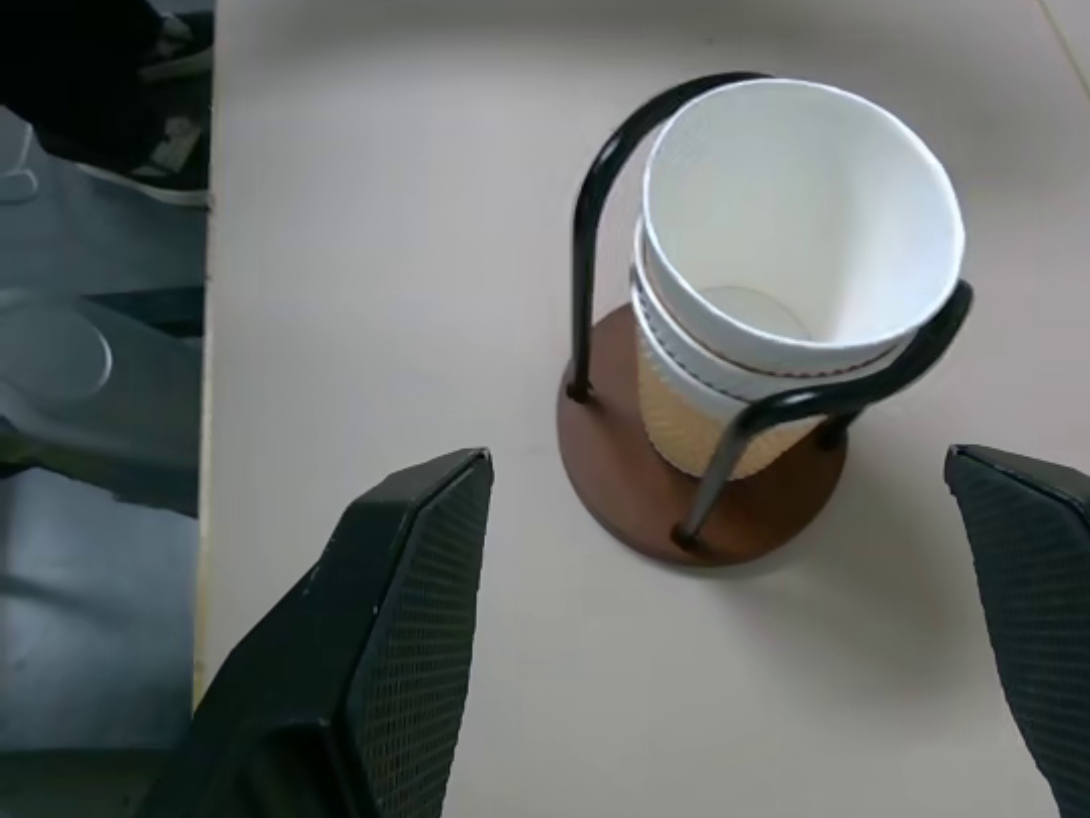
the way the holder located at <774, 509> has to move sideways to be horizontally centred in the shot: left.
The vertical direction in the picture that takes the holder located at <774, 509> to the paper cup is up.
